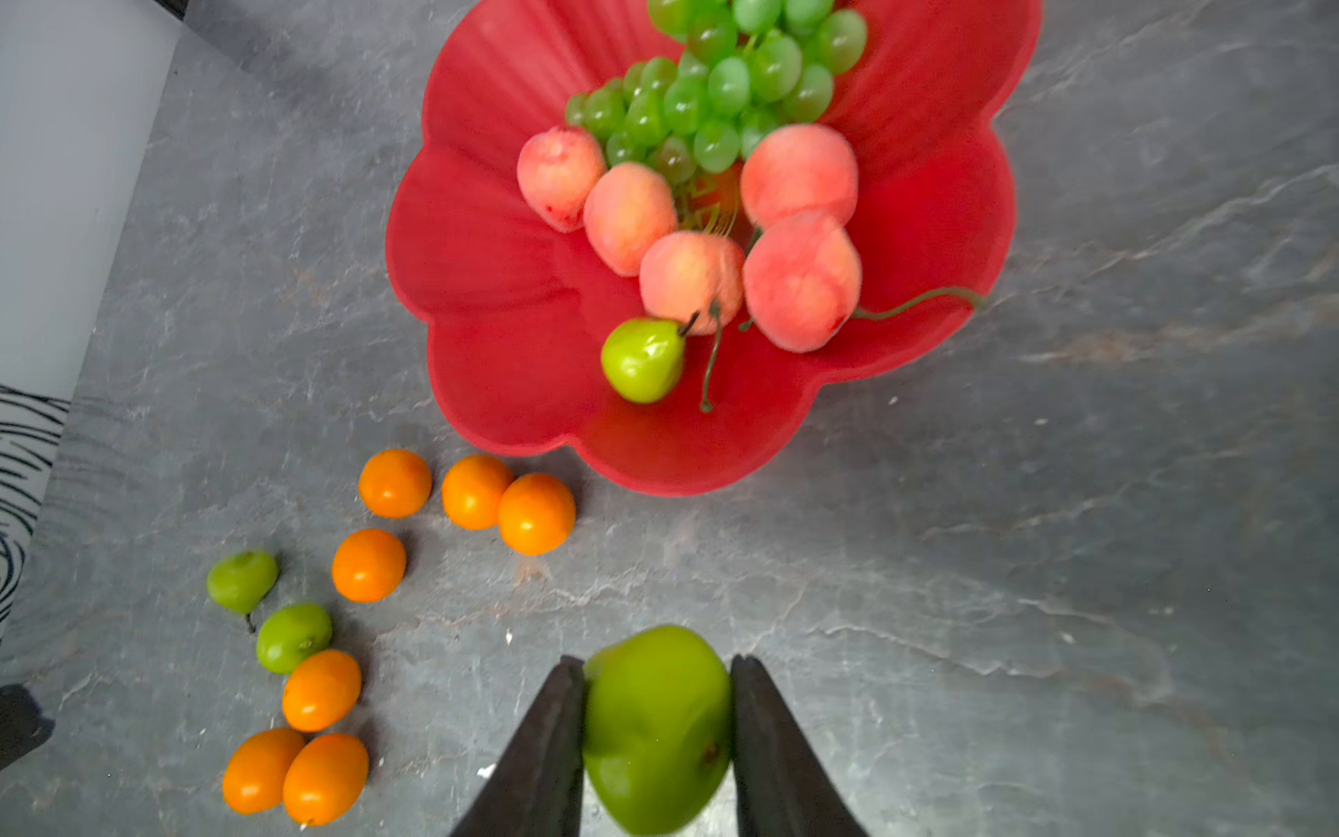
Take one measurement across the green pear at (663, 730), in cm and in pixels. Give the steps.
Real size: about 2.6 cm
Edges: (583, 728), (731, 733)
Size in the image = sqrt((731 - 583)^2 + (733 - 728)^2) = 148 px
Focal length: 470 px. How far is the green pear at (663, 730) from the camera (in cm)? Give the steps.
Depth = focal length * real size / size in the image = 470 * 2.6 / 148 = 8.3 cm
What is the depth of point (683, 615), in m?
0.19
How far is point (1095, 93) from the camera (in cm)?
17.5
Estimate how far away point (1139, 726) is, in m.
0.14
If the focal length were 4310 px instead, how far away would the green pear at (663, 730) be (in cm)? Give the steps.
Depth = focal length * real size / size in the image = 4310 * 2.6 / 148 = 75.7 cm
